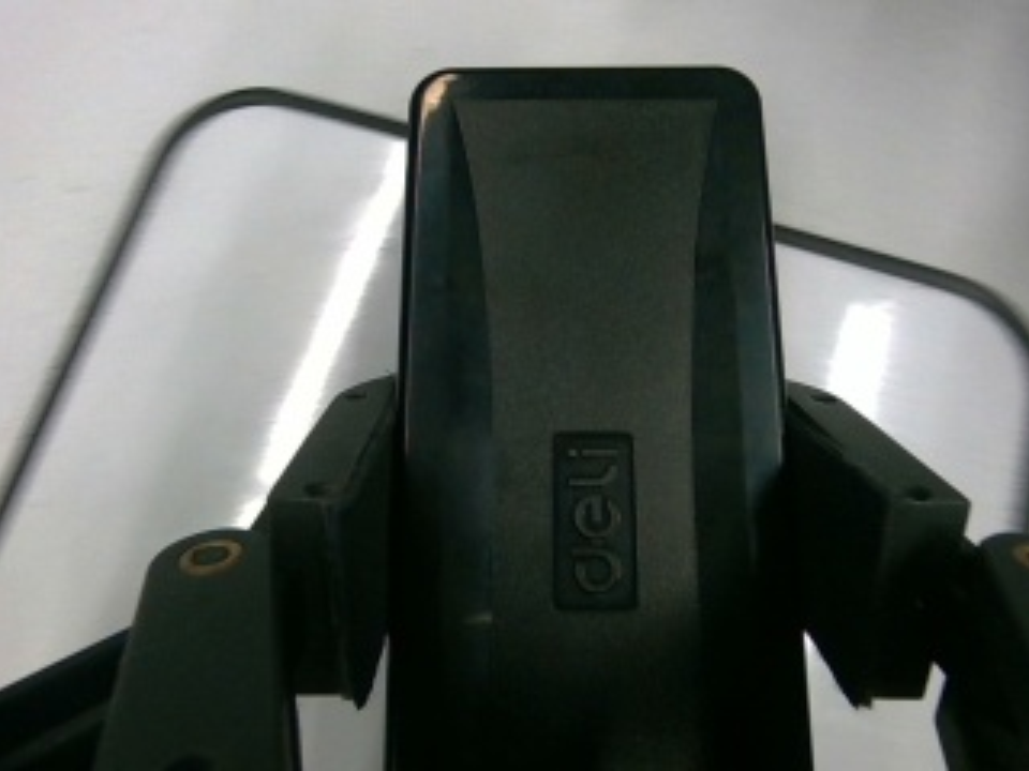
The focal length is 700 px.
- Could you estimate how far the small dark badge is from the camera in inches?
= 3.1
- Need to know how long the small dark badge is before moving on. Use inches.
= 0.7
